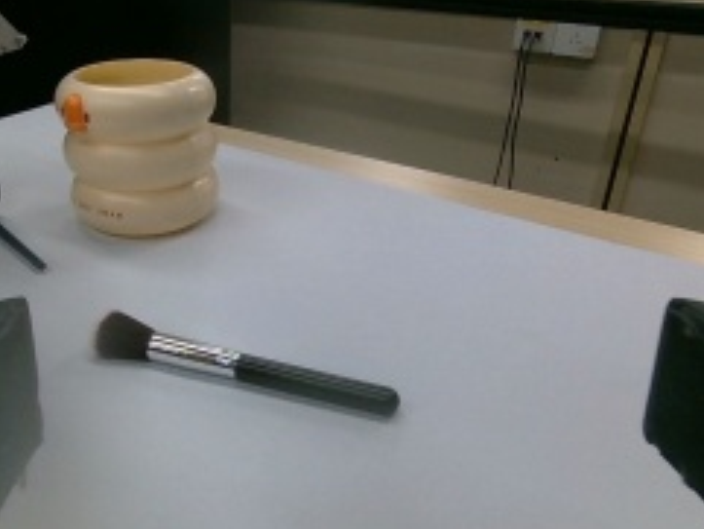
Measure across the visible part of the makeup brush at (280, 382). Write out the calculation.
Real size: about 14.3 cm
Endpoints: (97, 330), (392, 414)
Apparent size = sqrt((392 - 97)^2 + (414 - 330)^2) = 307 px
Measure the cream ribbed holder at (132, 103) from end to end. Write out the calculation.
Real size: about 9.4 cm
Endpoints: (67, 149), (215, 144)
Apparent size = sqrt((215 - 67)^2 + (149 - 144)^2) = 148 px
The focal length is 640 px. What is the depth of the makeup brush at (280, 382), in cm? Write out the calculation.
Depth = focal length * real size / apparent size = 640 * 14.3 / 307 = 29.8 cm
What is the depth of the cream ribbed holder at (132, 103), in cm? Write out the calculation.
Depth = focal length * real size / apparent size = 640 * 9.4 / 148 = 40.6 cm
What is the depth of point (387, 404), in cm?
26.9
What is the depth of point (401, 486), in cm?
24.0
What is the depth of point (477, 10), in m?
1.097
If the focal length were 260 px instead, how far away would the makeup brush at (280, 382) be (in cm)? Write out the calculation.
Depth = focal length * real size / apparent size = 260 * 14.3 / 307 = 12.1 cm
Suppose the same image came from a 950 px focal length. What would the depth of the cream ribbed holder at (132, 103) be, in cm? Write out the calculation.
Depth = focal length * real size / apparent size = 950 * 9.4 / 148 = 60.3 cm
